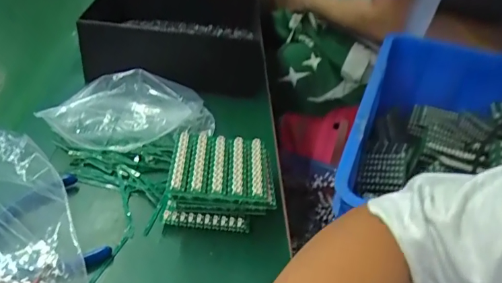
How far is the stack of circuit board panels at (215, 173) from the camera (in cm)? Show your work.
Opposite edges: (167, 181), (273, 181)
Real size ≈ 10.3 cm
Apparent size = 273 - 167 = 106 px
Focal length ≈ 420 px
Distance from the camera = focal length · real size / apparent size = 420 · 10.3 / 106 = 40.8 cm
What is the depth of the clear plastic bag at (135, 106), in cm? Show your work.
Opposite edges: (50, 127), (199, 96)
Real size ≈ 16.9 cm
Apparent size = √((199 - 50)² + (127 - 96)²) = 152 px
Distance from the camera = focal length · real size / apparent size = 420 · 16.9 / 152 = 46.7 cm
